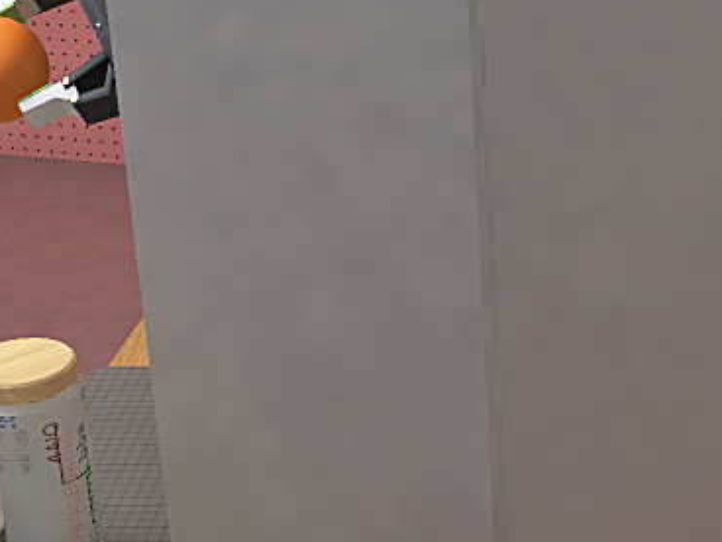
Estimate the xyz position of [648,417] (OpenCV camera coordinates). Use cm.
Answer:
(14.8, 7.5, 108.1)

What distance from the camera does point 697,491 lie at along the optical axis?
1.134 metres

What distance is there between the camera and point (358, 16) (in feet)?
3.140

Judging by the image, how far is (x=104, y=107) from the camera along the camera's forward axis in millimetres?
1362

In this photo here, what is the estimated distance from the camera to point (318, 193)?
101.7cm

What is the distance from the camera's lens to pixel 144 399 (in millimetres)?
1642

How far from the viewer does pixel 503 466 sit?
39.33 inches

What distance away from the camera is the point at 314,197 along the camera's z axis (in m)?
1.020

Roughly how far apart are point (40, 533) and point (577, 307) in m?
0.500

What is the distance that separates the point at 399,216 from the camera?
983 mm

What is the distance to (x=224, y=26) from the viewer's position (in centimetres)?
102.5

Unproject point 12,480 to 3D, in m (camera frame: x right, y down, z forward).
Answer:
(-0.222, 0.134, 1.357)

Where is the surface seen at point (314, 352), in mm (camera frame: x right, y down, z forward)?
(-23, 41, 1060)
